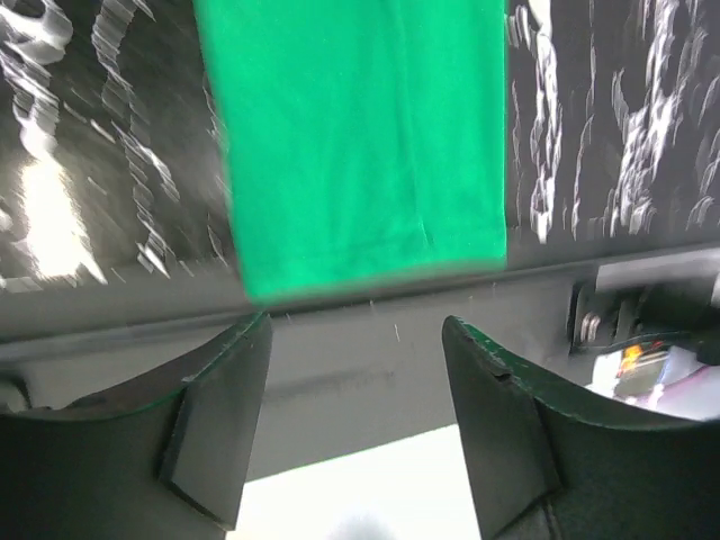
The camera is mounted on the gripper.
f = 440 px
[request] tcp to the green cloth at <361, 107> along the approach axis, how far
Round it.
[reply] 19 cm
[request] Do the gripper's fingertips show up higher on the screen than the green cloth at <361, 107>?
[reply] no
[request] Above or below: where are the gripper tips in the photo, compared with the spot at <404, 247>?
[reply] below
